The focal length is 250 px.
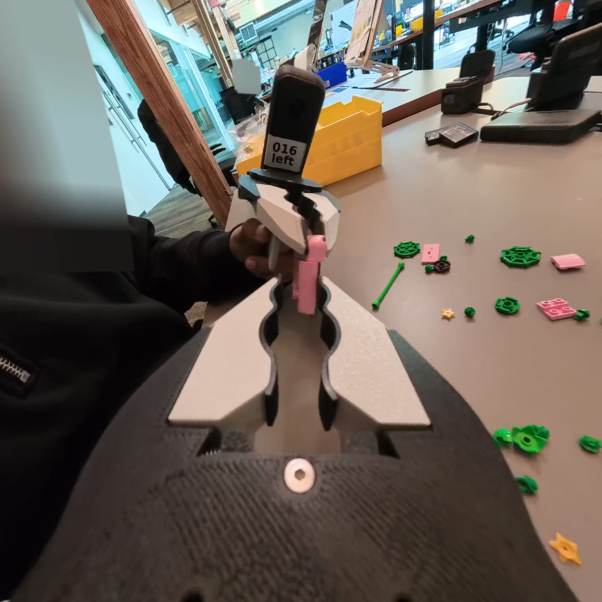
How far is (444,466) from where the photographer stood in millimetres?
55

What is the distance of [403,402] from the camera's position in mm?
68

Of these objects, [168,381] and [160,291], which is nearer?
[168,381]

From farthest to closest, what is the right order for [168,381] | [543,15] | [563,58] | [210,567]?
1. [543,15]
2. [563,58]
3. [168,381]
4. [210,567]

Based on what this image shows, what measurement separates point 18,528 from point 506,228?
0.451m

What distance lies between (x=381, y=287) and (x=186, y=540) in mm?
259

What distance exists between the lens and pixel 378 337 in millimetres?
90

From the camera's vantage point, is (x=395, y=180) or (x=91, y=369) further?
(x=395, y=180)

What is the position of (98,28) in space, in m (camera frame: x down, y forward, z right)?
(-4.342, 4.022, -3.218)

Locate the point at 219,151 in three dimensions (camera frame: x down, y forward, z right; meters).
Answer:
(-1.315, 2.227, -0.715)

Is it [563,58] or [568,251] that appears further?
[563,58]

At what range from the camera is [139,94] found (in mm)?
4702

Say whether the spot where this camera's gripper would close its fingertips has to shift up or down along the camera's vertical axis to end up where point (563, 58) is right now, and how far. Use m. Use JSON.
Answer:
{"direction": "up", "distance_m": 0.368}

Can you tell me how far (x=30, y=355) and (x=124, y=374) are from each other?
69 millimetres

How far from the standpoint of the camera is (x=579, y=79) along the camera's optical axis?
16.51 inches

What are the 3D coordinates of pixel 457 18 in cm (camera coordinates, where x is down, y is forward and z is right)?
(-244.4, 218.6, 135.8)

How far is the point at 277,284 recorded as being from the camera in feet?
0.401

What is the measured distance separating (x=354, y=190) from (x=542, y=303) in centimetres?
34.9

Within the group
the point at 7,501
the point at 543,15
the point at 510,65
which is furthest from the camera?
the point at 510,65

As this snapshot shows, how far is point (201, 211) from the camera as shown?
128.46 inches

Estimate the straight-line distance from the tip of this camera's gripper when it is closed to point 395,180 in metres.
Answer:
0.383

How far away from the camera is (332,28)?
170.86 inches

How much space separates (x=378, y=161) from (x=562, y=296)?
0.410 metres

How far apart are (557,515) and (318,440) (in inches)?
5.06

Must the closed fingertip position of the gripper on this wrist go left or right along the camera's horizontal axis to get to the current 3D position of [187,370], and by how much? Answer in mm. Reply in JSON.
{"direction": "left", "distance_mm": 35}

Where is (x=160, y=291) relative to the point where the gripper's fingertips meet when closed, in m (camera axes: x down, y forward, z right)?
(0.000, 0.219, -0.208)

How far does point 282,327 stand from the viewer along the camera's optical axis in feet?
0.916
